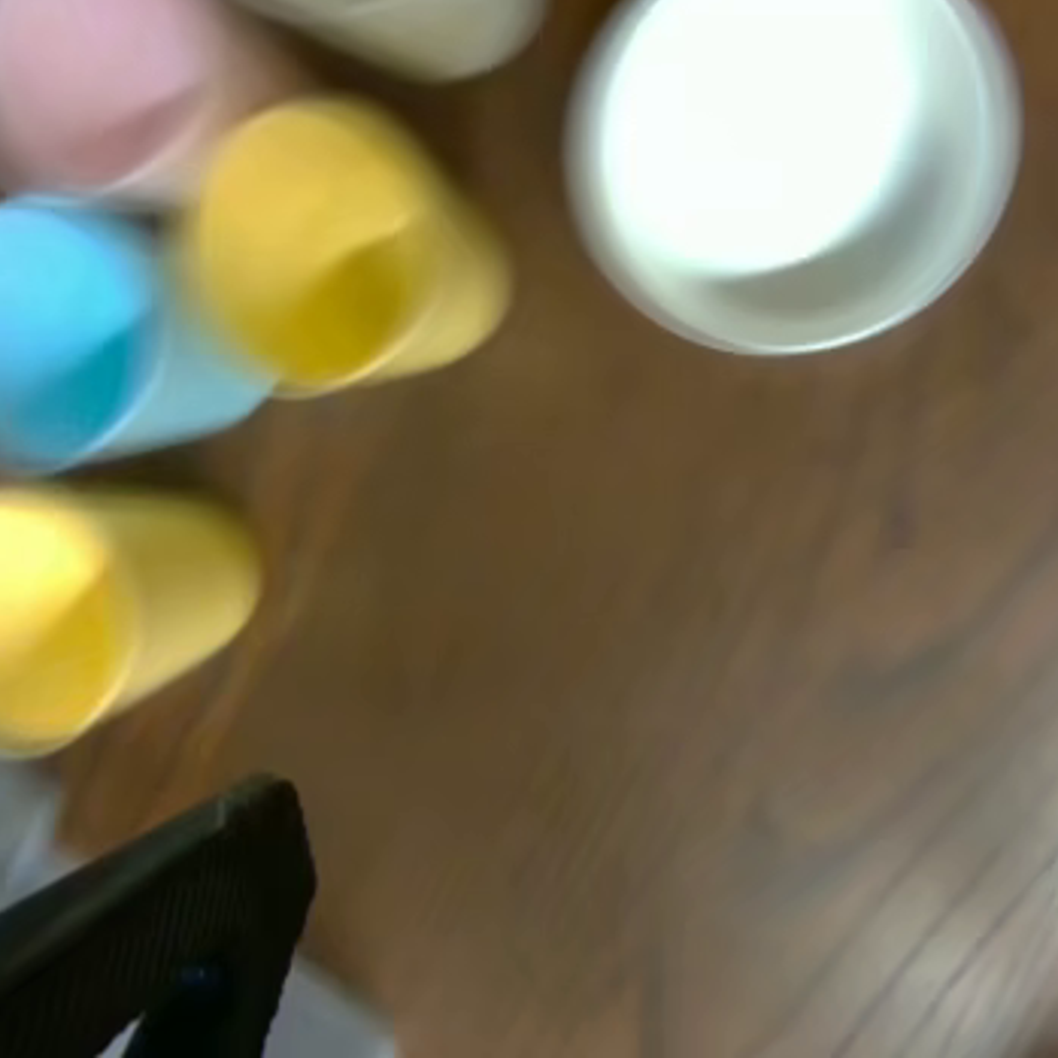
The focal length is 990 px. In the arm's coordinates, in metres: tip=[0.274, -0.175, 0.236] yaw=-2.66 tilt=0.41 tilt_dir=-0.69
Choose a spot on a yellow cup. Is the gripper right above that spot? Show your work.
Yellow cup: at (74, 592)
Spot straight below the gripper: (801, 577)
Gap right in the picture ~ -0.249 m
Gap up in the picture ~ -0.008 m
Picture right, in the arm's axes = (cos(yaw), sin(yaw)) = (cos(-2.66), sin(-2.66)) = (-0.886, -0.463)
Picture up, in the arm's axes = (-sin(yaw), cos(yaw)) = (0.463, -0.886)
Move = gap right * picture right + gap up * picture up = -0.249 * (-0.886, -0.463) + (-0.008) * (0.463, -0.886) = (0.217, 0.122) m
New position = tip + move = (0.274, -0.175) + (0.217, 0.122) = (0.491, -0.053) m
Length of the move = sqrt(0.217**2 + 0.122**2) = 0.249 m
Lined up (within 0.02 m)? 0.249 >= 0.02, so no
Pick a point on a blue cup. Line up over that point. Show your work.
Blue cup: at (68, 371)
Spot straight below the gripper: (801, 577)
Gap right in the picture ~ -0.229 m
Gap up in the picture ~ 0.068 m
Picture right, in the arm's axes = (cos(yaw), sin(yaw)) = (cos(-2.66), sin(-2.66)) = (-0.886, -0.463)
Picture up, in the arm's axes = (-sin(yaw), cos(yaw)) = (0.463, -0.886)
Move = gap right * picture right + gap up * picture up = -0.229 * (-0.886, -0.463) + 0.068 * (0.463, -0.886) = (0.234, 0.046) m
New position = tip + move = (0.274, -0.175) + (0.234, 0.046) = (0.508, -0.129) m
Length of the move = sqrt(0.234**2 + 0.046**2) = 0.238 m
Lined up to begin with (within 0.02 m)? 0.238 >= 0.02, so no
